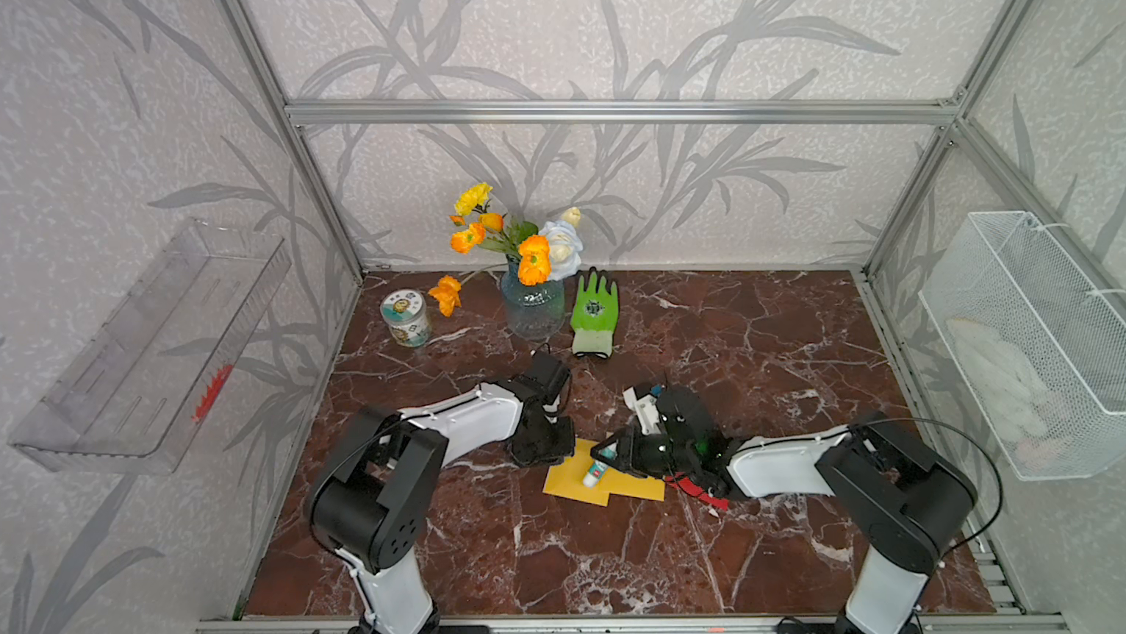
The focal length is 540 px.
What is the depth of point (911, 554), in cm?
48.0
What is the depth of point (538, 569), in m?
0.827
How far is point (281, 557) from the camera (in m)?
0.845
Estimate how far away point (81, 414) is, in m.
0.605
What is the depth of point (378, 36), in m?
0.878
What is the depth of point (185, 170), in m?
0.763
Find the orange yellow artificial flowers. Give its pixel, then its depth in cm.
(551, 251), 79.8 cm
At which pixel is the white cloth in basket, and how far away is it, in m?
(1013, 396), 0.770 m
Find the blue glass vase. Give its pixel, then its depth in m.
(535, 313), 1.112 m
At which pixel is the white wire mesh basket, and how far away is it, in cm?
(1058, 397), 76.8 cm
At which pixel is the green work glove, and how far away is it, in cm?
(594, 318), 113.7 cm
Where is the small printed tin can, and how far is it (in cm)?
(407, 318), 105.0 cm
